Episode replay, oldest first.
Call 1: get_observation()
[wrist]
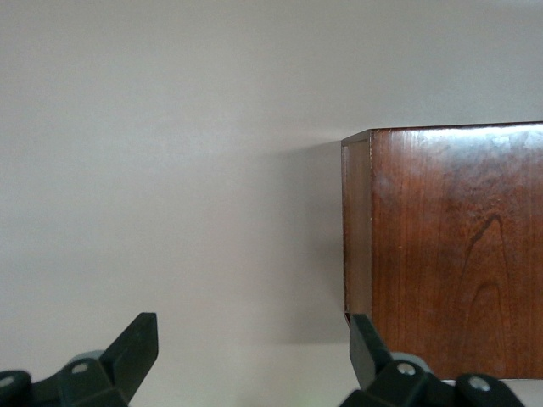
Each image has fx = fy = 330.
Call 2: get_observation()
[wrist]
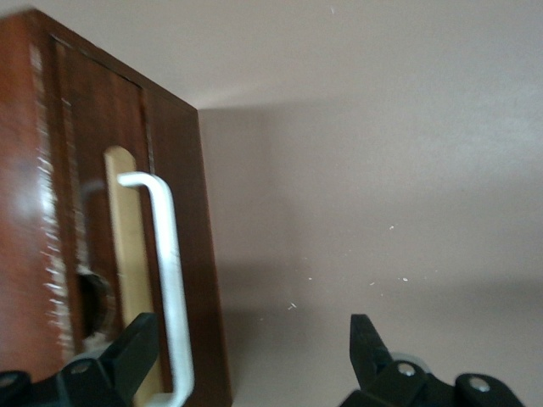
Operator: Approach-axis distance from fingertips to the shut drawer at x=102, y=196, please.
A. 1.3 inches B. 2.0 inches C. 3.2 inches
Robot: B.
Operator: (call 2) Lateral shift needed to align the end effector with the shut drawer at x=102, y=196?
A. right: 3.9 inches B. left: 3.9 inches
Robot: B.
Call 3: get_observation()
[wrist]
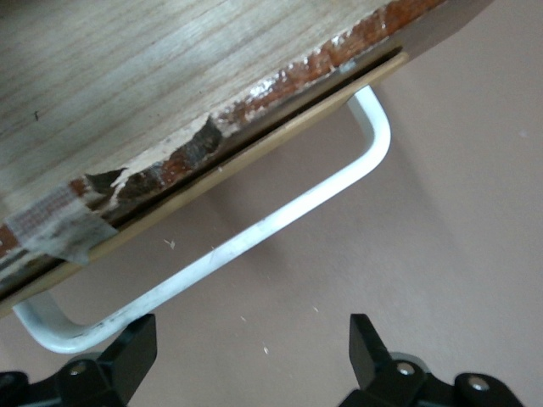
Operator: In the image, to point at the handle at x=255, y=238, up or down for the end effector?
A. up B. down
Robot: A.
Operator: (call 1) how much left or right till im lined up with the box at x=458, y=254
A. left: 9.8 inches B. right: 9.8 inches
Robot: B.
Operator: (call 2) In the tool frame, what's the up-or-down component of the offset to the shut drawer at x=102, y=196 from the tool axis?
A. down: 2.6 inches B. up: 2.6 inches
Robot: B.
